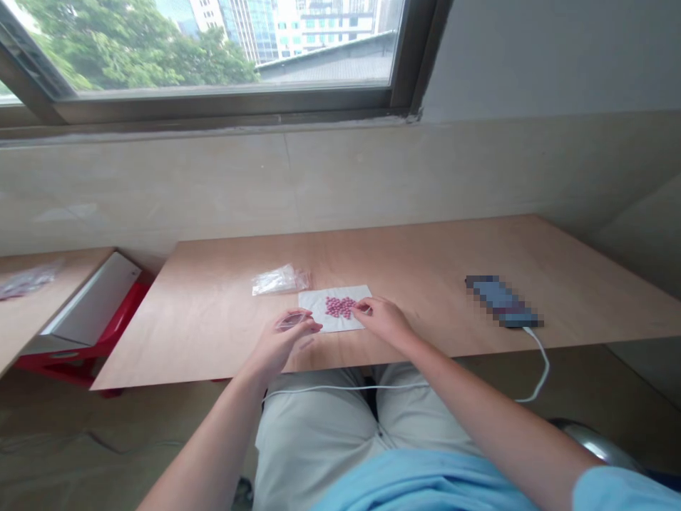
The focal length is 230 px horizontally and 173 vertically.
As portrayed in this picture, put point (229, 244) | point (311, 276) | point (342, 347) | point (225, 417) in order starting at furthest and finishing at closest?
point (229, 244) > point (311, 276) > point (342, 347) > point (225, 417)

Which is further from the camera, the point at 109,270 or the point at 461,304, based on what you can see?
the point at 109,270

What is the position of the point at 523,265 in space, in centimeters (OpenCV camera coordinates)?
(47.5, 3.5, 64.5)

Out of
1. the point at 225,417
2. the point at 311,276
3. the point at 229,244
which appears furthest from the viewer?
the point at 229,244

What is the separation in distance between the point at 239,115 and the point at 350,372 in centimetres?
77.3

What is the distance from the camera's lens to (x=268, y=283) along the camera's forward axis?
0.559 metres

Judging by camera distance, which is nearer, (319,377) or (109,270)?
(319,377)

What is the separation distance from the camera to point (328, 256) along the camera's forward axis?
67.1 cm

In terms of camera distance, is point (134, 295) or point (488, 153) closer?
point (488, 153)

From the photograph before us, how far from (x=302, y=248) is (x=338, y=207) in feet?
0.642

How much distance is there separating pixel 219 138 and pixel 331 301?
546mm

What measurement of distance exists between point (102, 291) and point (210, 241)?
327 mm

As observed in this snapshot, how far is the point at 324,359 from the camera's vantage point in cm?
43.1

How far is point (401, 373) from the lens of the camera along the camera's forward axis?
1.529 feet

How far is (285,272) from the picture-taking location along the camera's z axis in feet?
1.877

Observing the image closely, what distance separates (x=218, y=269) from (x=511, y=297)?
72.1 centimetres

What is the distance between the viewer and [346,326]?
1.594 feet

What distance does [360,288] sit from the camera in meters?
0.571

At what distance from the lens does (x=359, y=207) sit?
2.359 ft

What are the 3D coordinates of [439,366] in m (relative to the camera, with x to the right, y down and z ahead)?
(0.144, 0.216, 0.347)

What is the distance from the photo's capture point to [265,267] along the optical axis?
63.4 centimetres

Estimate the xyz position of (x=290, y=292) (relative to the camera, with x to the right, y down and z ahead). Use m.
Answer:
(-0.122, 0.120, 0.552)

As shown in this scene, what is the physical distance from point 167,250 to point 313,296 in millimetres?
552
